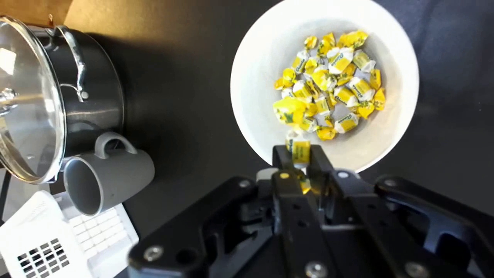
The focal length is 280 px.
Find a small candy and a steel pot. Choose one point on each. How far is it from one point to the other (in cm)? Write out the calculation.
Small candy: pixel (359, 86), depth ≈ 27.3 cm
Steel pot: pixel (62, 95), depth ≈ 38.4 cm
Gap in the image plane ≈ 35.9 cm
Depth gap = 38.4 - 27.3 = 11.1 cm
Total distance = √(gap in the image plane² + depth gap²) = √(35.9² + 11.1²) = 37.6 cm
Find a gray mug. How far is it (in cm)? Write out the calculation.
Location: (107, 175)
Opposite edges: (90, 153), (126, 199)
Apparent span = √((126 - 90)² + (199 - 153)²) = 58 px
Actual span ≈ 8.4 cm
Distance from the camera = focal length × actual span / apparent span = 280 × 8.4 / 58 = 40.6 cm
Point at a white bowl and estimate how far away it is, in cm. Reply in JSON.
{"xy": [297, 19], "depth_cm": 25.7}
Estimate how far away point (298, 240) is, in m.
0.080
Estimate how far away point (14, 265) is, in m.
0.537
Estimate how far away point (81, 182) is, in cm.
42.9
